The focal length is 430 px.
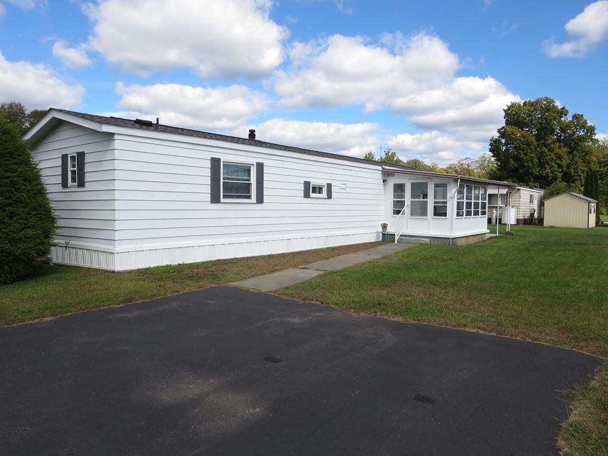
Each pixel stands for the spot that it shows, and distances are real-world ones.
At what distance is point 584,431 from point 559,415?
0.85 feet

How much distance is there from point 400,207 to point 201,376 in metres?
14.5

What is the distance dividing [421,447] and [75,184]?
1000cm

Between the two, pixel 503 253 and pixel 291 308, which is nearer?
pixel 291 308

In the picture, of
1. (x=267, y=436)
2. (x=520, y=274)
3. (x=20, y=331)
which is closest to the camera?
(x=267, y=436)

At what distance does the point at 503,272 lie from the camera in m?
9.70

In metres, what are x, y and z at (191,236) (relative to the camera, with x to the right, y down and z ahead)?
(-2.82, 0.21, 10.71)

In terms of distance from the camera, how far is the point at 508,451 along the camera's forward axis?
282 cm

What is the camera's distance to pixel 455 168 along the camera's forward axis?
68.4m

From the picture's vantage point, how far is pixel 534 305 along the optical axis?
21.6 ft

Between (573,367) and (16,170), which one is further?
(16,170)

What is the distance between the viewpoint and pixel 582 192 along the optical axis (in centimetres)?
3548

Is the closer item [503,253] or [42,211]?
[42,211]

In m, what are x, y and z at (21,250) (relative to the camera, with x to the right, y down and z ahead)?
(-5.12, 0.41, 7.73)

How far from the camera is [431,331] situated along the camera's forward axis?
5363 millimetres

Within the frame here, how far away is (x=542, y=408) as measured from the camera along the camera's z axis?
3.40 meters

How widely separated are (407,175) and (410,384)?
1384 centimetres

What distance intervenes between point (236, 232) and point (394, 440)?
30.7 feet

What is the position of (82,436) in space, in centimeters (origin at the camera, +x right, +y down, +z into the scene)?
(-151, 142, 292)

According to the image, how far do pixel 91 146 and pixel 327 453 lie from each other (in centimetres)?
912

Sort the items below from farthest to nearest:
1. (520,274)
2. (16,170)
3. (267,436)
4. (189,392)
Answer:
1. (520,274)
2. (16,170)
3. (189,392)
4. (267,436)

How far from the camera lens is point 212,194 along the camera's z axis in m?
11.1

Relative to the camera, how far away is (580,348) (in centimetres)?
475
